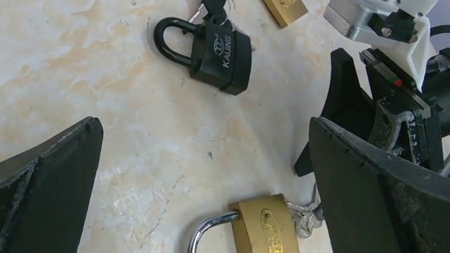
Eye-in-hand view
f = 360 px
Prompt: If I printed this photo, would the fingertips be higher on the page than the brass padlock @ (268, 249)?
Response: Yes.

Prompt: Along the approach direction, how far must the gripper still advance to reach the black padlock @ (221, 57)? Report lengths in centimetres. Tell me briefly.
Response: The axial distance from the jaws to the black padlock @ (221, 57) is 12.8 cm.

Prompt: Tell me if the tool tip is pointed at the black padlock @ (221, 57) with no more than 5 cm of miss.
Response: no

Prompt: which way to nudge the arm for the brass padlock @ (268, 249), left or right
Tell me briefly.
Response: Aligning the TCP with the brass padlock @ (268, 249) requires a shift to the right.

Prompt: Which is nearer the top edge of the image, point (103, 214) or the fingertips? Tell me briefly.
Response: The fingertips are nearer the top of the image than point (103, 214).

